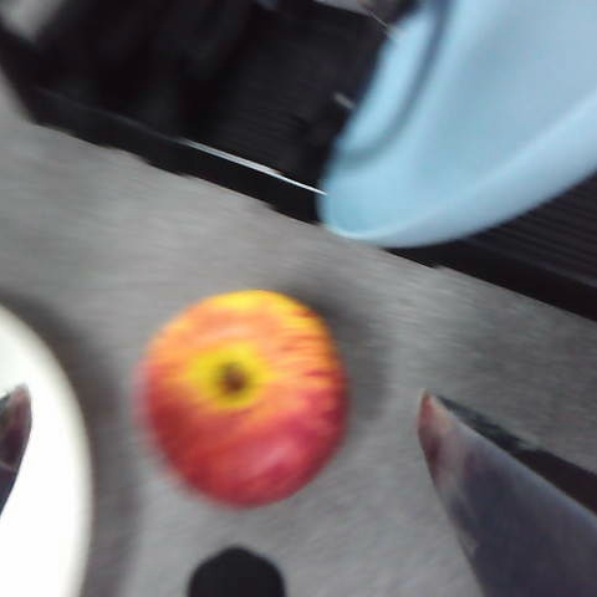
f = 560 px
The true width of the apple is 6.3 cm.
